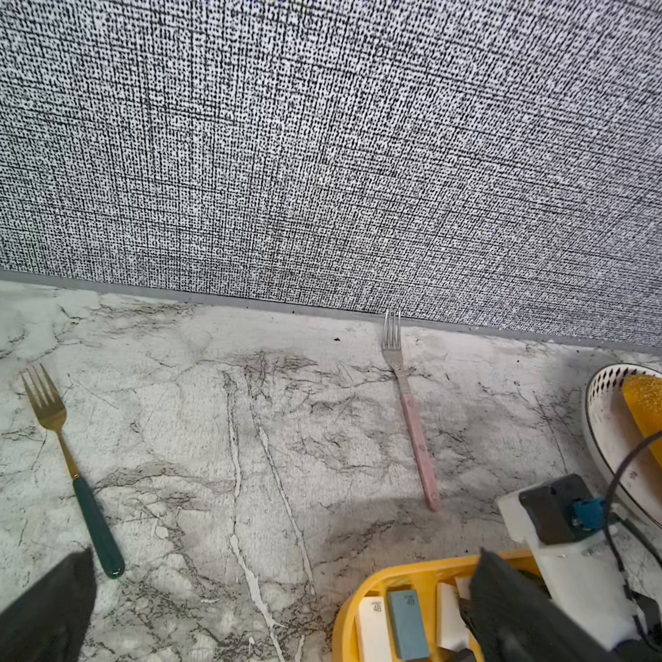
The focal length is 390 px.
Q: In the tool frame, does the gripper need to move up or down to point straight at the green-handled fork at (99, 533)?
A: down
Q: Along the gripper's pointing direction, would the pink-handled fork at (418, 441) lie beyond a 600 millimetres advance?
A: no
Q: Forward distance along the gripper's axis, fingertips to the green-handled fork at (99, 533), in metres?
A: about 0.149 metres
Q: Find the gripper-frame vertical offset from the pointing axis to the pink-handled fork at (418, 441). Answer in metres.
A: down: 0.171 metres
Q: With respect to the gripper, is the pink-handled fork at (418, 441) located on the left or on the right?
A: right
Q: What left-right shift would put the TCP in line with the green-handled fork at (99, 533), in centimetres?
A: left: 13.9 centimetres
